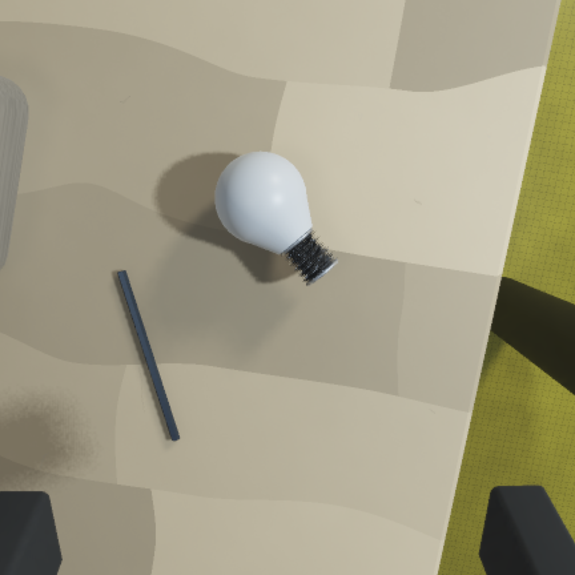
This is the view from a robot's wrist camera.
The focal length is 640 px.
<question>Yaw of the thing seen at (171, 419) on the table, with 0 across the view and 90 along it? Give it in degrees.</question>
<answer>74 deg.</answer>
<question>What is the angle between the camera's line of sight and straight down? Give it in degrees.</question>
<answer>8 deg.</answer>
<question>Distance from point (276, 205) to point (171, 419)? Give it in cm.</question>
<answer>9.0cm.</answer>
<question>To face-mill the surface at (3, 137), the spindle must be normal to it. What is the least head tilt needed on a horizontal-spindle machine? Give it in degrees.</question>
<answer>0 deg.</answer>
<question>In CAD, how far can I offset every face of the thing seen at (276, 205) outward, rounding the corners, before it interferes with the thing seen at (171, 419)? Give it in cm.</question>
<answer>4.2cm.</answer>
